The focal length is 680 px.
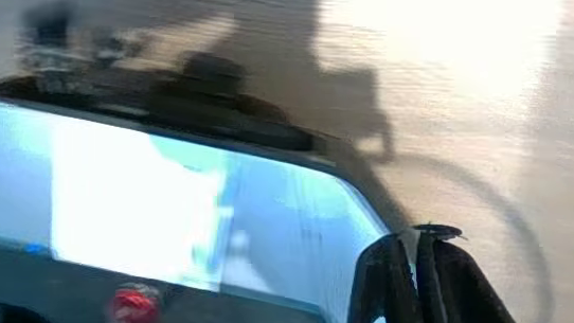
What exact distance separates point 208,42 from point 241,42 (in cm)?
3.3

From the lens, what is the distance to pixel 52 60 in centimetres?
67.3

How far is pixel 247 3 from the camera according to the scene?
2.219 feet

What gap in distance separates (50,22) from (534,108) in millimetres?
481

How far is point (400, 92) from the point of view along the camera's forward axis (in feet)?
2.292

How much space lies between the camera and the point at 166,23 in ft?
2.212

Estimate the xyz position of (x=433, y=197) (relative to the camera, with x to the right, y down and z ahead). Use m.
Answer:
(0.156, 0.039, 0.722)

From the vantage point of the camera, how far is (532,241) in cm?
72.8

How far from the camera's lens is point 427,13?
0.680 m

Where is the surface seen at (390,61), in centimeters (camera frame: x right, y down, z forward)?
(10.3, -9.7, 69.3)

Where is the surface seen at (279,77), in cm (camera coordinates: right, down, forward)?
(-0.7, -8.2, 70.2)

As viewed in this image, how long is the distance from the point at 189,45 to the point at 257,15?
0.239 ft

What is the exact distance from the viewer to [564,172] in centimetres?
70.8

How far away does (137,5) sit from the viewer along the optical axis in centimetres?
67.1

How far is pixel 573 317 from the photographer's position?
74.2 cm
